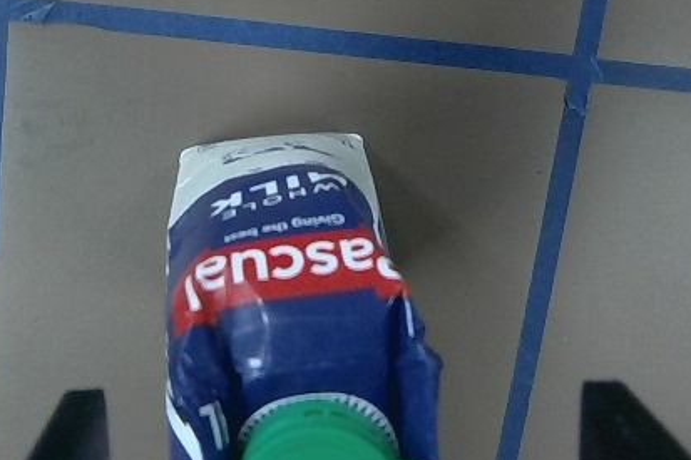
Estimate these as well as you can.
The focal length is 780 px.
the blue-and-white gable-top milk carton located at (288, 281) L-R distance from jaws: Left: 0.01 meters.
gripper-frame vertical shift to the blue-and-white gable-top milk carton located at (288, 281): Up: 0.03 meters.
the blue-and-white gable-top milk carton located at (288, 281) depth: 0.15 meters.
